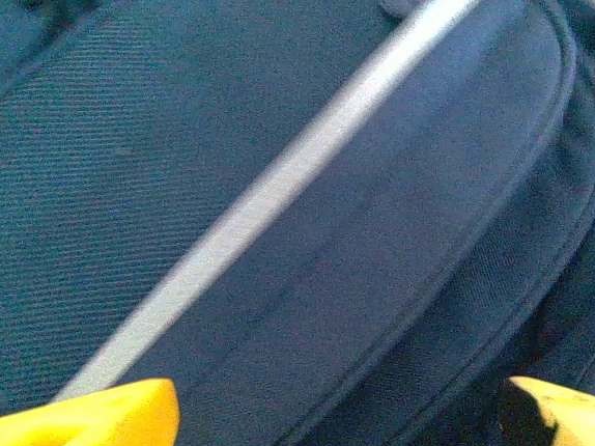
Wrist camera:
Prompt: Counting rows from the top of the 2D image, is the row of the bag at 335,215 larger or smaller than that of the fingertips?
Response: The row number is smaller for the bag at 335,215.

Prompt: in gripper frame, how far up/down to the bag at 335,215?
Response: It's 1.1 in up.

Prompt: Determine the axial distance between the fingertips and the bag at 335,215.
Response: Around 1.9 in forward.

